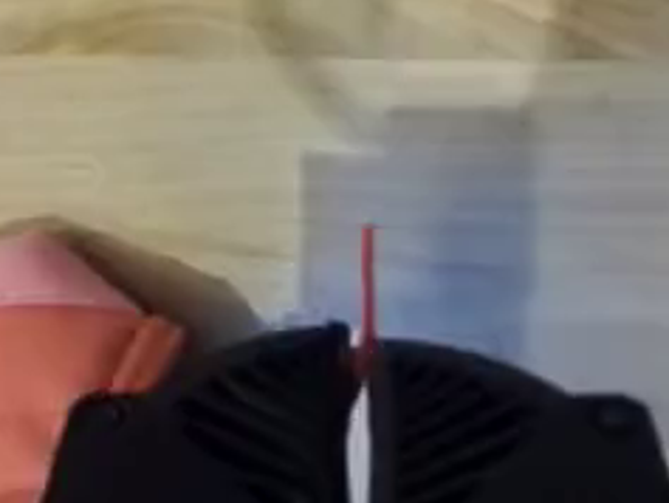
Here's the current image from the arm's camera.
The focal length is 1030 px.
camera depth of the spot at (x=636, y=360): 22.0 centimeters.
the spot at (x=263, y=264) distance to camera: 23.2 centimeters.
distance camera to the spot at (x=441, y=340): 23.0 centimeters.
spatial distance the spot at (x=97, y=348) to the spot at (x=317, y=139): 6.6 centimeters.
